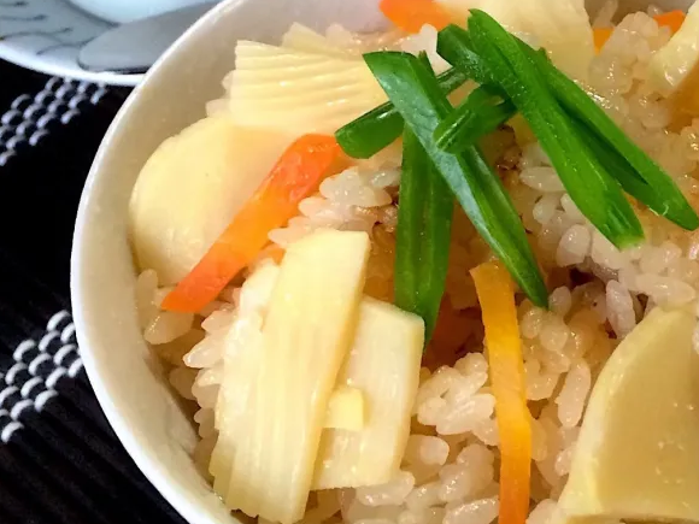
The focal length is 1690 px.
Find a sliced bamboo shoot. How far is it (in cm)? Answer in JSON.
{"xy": [297, 375], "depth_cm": 20.5}
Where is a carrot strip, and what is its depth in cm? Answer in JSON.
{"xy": [507, 394], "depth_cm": 20.8}
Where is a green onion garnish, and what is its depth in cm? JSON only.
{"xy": [591, 129], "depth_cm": 21.8}
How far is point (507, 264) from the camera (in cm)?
21.4
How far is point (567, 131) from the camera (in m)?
0.22
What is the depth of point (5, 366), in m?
0.25
